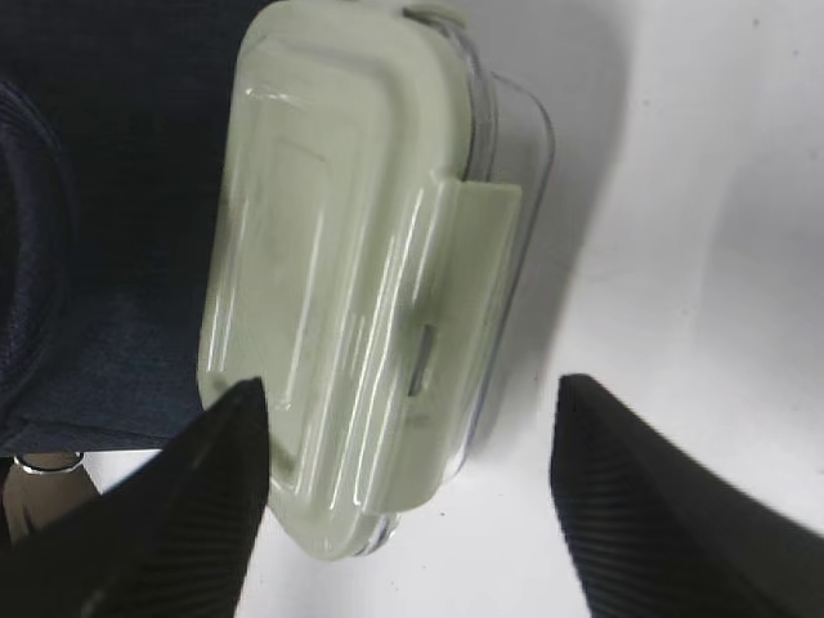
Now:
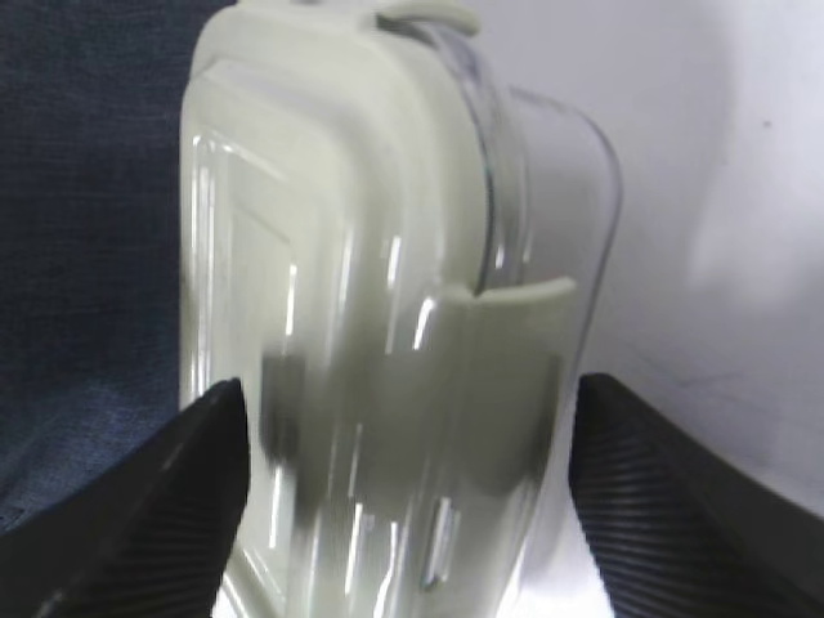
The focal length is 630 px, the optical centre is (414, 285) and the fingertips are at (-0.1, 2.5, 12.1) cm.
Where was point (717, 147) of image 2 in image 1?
[616, 118]
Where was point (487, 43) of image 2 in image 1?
[467, 36]
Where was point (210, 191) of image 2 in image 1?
[256, 131]
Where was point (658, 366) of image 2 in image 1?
[574, 267]
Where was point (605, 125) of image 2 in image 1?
[544, 103]
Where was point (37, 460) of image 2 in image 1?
[53, 370]
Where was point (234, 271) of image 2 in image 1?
[271, 190]
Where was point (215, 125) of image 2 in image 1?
[265, 81]
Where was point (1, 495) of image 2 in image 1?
[9, 405]
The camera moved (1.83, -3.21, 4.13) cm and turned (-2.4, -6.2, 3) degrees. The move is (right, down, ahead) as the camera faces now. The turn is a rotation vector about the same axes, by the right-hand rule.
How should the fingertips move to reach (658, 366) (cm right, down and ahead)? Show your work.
Match in image 1: (574, 267)
Lens distortion: small
Corrected for the turn = (574, 267) rotated by (2.4, 6.2, -3) degrees = (647, 229)
Disparity in y = 229 - 366 = -137 px
Pixels from centre = 229 - 285 = -56 px
Depth = (focal length * move down - pixels from centre * move ahead) / disparity = (630 * (-3.21) - (-56) * 4.13) / (-137) = (-2022.3 - (-231.28)) / (-137) = -1791.02 / (-137) = 13.1 cm
Right of the camera = (x - centre x) * depth / focal length = (658 - 414) * 13.1 / 630 = 5.1 cm
Down from the camera = (y - centre y) * depth / focal length = (366 - 285) * 13.1 / 630 = 1.7 cm
Offset = (right, down, depth) - fingertips = (5.1, 1.7, 13.1) - (-0.1, 2.5, 12.1) = (5.2, -0.8, 1.0) cm
Is that point where the fingertips would close? no
